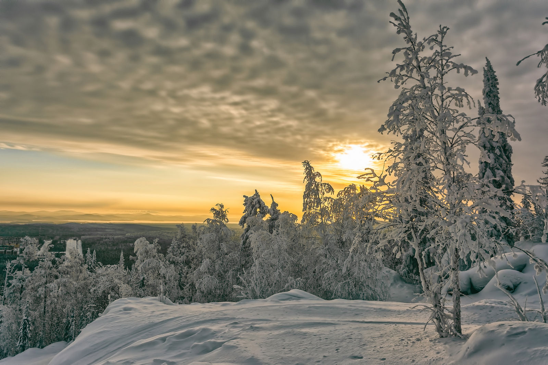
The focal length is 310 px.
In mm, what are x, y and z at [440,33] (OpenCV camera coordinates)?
(2960, -2642, 5523)

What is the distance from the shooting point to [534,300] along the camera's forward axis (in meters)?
12.2

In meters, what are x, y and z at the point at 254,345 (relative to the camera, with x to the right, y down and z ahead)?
(-0.36, 2.96, 5.66)

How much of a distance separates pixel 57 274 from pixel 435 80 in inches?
1509

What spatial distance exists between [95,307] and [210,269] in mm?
12968

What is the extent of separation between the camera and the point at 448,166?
17.1ft

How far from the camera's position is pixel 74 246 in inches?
1673

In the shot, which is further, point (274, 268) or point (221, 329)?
point (274, 268)

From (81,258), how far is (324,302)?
32853mm

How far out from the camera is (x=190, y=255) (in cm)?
2730

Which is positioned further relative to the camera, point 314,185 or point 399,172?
point 314,185

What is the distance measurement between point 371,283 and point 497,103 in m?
21.0

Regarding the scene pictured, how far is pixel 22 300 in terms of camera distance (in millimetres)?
31922

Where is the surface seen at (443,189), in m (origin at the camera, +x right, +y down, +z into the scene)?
(2.78, 0.12, 5.11)

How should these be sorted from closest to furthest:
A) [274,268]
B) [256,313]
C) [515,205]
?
[515,205]
[256,313]
[274,268]

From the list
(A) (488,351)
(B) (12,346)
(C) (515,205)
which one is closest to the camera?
(A) (488,351)

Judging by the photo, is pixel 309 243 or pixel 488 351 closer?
pixel 488 351

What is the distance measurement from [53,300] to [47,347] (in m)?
12.4

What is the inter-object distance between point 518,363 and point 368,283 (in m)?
14.2

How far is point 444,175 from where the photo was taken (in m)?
5.22

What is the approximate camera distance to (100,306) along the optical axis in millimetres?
27625

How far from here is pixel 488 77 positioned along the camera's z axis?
2722 cm

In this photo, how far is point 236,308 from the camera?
9312 mm
